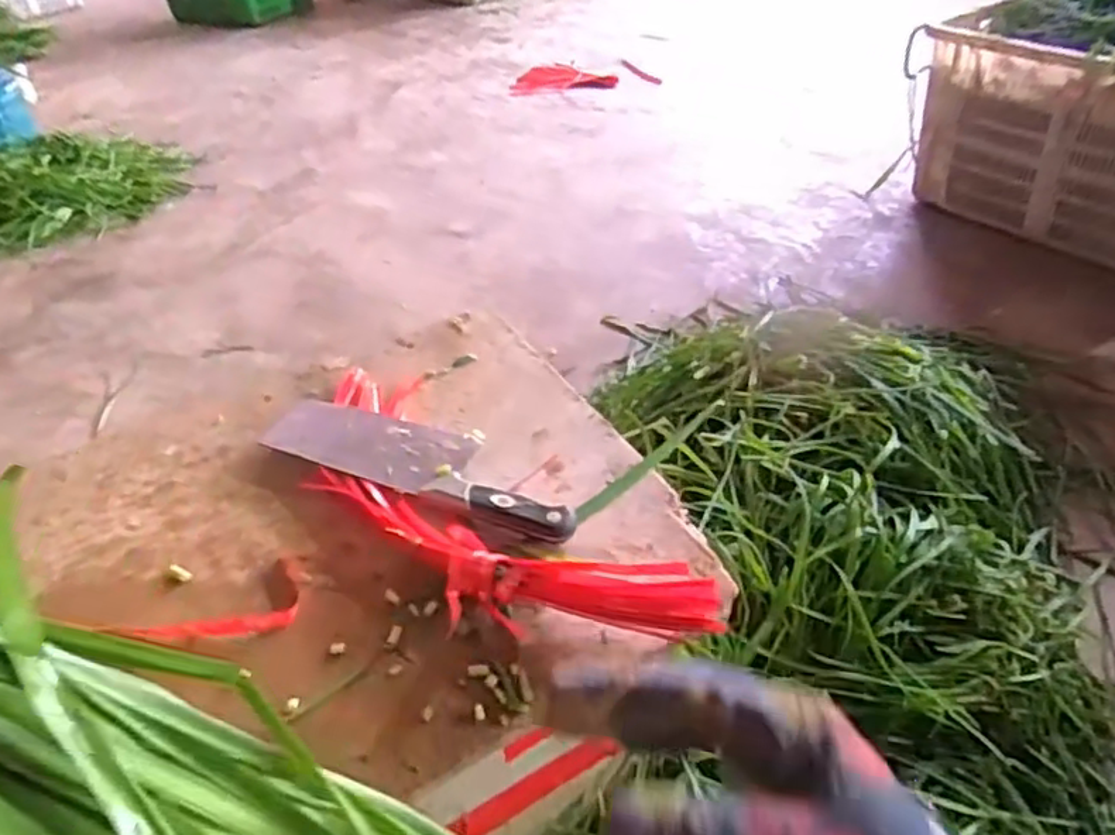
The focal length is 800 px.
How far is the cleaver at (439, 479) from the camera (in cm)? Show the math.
Edges: (281, 417), (578, 523)
True span ≈ 25.5 cm
Apparent span = √((578 − 281)² + (523 − 417)²) = 315 px
Depth = focal length × true span / apparent span = 800 × 25.5 / 315 = 64.8 cm
